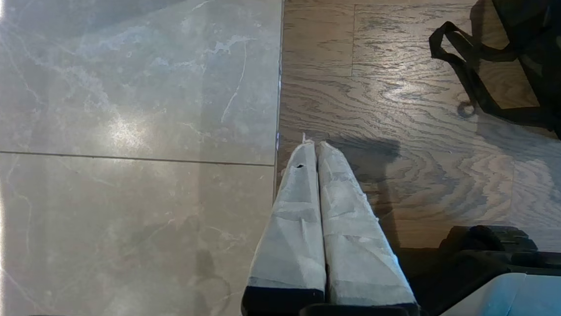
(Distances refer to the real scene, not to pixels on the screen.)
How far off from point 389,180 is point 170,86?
42.6cm

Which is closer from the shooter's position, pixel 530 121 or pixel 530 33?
pixel 530 33

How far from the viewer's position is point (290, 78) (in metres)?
0.56

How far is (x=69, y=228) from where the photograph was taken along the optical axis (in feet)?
1.92

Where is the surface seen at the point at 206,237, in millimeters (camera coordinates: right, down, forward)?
(-130, 145, 563)

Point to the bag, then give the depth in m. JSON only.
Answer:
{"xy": [555, 56], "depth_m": 0.453}

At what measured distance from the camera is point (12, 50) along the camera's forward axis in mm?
589

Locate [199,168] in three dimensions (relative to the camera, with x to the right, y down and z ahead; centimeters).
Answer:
(-14.3, 2.1, 56.7)

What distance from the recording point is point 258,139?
56.4cm

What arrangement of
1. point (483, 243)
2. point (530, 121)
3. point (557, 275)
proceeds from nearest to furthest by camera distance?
1. point (557, 275)
2. point (483, 243)
3. point (530, 121)

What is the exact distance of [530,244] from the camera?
43.3 centimetres

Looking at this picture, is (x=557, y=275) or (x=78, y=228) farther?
(x=78, y=228)

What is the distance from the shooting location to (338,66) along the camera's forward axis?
1.825 ft

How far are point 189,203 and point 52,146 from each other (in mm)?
278

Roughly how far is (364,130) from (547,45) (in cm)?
29.0

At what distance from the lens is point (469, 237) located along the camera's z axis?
0.50 m

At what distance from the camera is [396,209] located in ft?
1.82

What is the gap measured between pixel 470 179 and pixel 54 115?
30.06 inches
